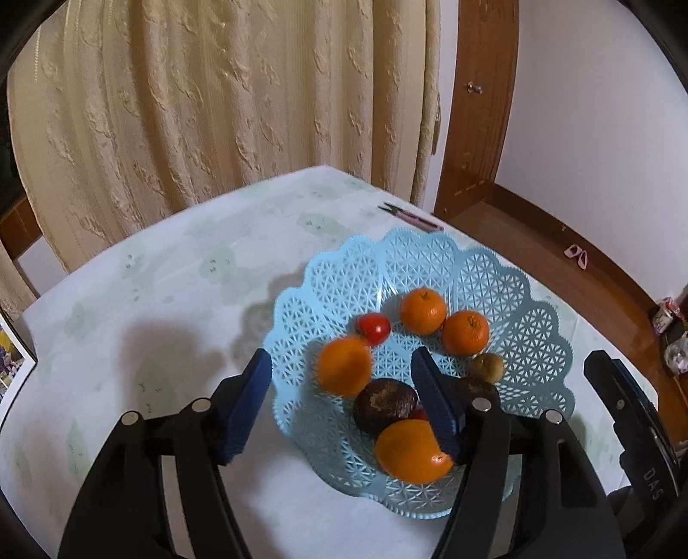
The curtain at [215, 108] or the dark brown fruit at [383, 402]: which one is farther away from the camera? the curtain
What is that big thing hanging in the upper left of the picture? It is a beige patterned curtain.
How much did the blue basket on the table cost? I can't tell what the basket cost from the photo.
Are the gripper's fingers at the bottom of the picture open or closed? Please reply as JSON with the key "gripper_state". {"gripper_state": "open"}
